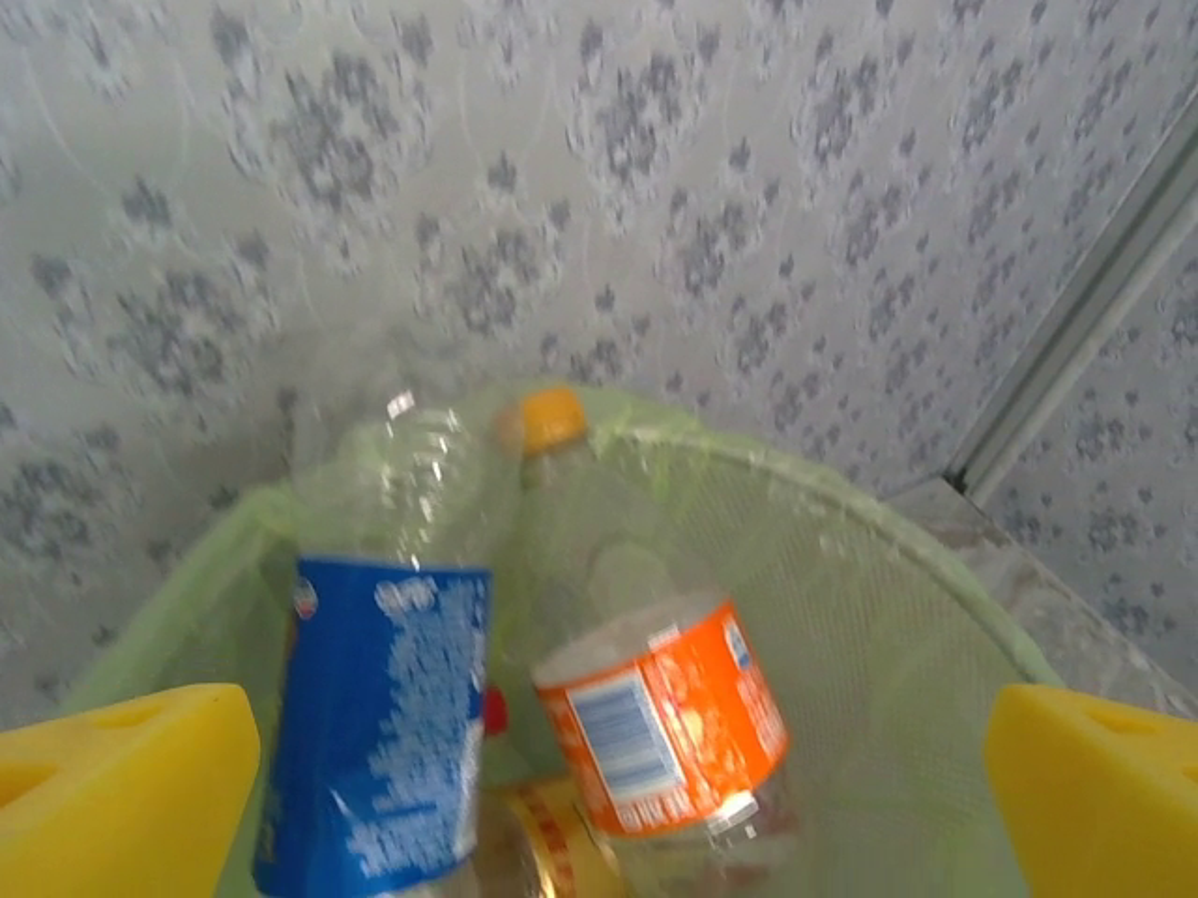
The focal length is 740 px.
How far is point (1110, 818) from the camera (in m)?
0.071
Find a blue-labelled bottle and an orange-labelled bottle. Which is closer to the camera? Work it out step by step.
Blue-labelled bottle: pixel (375, 721), depth ~ 17.0 cm
Orange-labelled bottle: pixel (659, 721), depth ~ 20.5 cm
Compare the depths: 17.0 < 20.5
Closer: blue-labelled bottle
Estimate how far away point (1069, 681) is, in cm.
57.0
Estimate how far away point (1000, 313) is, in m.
0.583
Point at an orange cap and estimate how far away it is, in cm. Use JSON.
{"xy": [549, 416], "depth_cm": 23.5}
